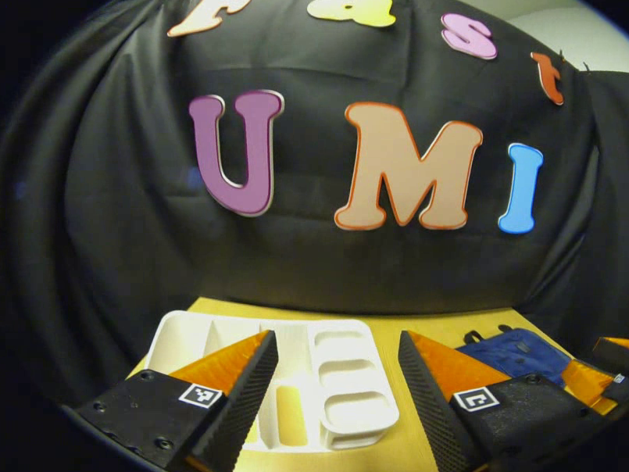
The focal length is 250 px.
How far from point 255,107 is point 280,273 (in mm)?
418

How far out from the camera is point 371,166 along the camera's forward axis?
1.481ft

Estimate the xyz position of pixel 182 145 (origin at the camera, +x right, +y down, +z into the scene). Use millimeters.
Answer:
(-288, -214, 450)

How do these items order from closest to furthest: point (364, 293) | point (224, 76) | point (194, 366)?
point (194, 366) < point (224, 76) < point (364, 293)

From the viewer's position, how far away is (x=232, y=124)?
43.0 centimetres

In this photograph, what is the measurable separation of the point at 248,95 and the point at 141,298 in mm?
628

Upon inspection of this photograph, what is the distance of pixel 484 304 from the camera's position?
24.22 inches

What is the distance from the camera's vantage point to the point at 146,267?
0.55 meters

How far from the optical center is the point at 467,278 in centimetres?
58.3

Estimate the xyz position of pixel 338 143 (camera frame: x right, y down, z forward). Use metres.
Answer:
(0.042, -0.195, 0.434)

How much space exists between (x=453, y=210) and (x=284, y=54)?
519 mm

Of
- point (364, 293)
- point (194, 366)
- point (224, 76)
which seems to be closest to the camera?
point (194, 366)

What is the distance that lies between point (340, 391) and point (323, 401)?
3.4 centimetres

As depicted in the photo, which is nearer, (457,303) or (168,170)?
(168,170)

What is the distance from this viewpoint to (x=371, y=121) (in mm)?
410

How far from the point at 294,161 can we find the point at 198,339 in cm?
40.2

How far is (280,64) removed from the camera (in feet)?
1.20

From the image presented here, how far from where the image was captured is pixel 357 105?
0.40m

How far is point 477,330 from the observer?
580 mm

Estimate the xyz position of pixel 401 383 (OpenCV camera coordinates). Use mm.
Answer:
(171, 354, 417)

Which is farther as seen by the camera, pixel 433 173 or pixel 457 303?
pixel 457 303

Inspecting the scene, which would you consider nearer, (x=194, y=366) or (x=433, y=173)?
(x=194, y=366)

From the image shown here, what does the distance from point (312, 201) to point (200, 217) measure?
0.852 ft
